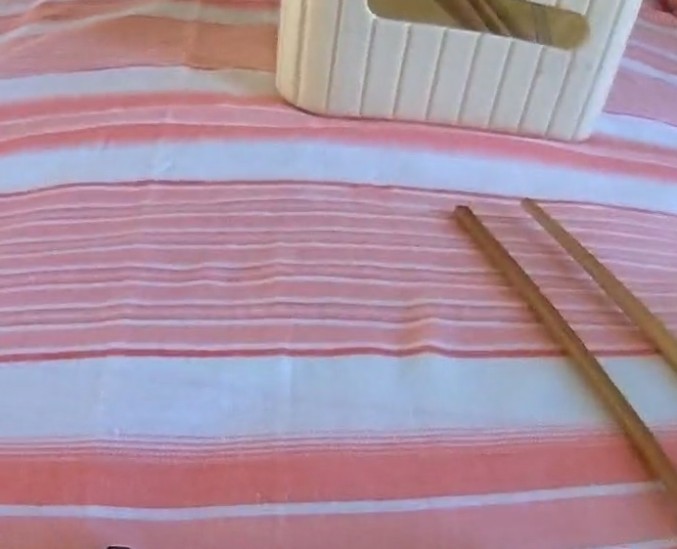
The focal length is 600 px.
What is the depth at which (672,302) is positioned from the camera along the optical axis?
0.191 meters

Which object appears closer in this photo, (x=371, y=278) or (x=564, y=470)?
(x=564, y=470)

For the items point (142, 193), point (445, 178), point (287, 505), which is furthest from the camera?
point (445, 178)

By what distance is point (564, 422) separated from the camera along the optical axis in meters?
0.147

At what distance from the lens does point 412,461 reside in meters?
0.134

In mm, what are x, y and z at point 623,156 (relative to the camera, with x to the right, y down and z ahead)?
(139, -64, 275)

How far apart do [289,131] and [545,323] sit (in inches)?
5.13

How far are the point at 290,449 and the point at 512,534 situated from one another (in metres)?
0.055

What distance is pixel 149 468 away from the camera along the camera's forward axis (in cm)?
12.6

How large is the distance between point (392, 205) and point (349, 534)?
122mm

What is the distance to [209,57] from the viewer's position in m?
0.298

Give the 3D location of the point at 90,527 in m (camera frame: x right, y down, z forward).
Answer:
(-0.054, 0.052, 0.113)

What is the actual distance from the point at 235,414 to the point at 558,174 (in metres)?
0.177

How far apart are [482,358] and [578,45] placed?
16.3cm

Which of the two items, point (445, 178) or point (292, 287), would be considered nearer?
point (292, 287)

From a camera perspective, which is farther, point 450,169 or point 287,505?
point 450,169

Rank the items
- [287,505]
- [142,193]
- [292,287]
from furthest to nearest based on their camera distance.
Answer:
1. [142,193]
2. [292,287]
3. [287,505]

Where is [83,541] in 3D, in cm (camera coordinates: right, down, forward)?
(-5.5, 5.4, 11.0)

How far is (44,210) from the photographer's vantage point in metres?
0.194

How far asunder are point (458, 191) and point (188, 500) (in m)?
0.151

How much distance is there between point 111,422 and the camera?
5.28 inches

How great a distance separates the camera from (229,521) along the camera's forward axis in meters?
0.118

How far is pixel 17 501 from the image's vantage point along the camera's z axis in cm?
11.5
